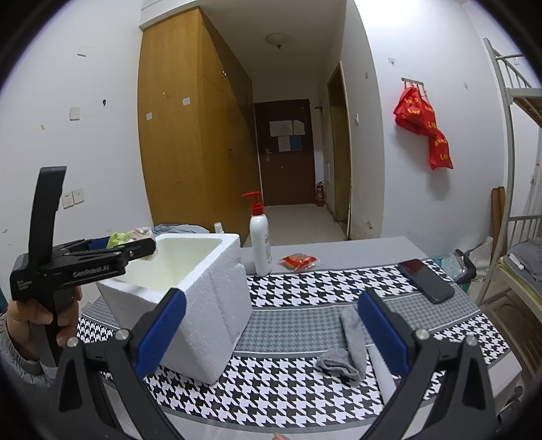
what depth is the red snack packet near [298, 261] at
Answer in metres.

It's 0.504 m away.

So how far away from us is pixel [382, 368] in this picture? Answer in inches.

Close to 8.3 in.

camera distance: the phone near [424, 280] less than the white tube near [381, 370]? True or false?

false

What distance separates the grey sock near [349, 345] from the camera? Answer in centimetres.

25.5 cm, roughly.

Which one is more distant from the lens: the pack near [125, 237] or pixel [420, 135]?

Probably pixel [420, 135].

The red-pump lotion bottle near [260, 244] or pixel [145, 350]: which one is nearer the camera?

It looks like pixel [145, 350] is nearer.

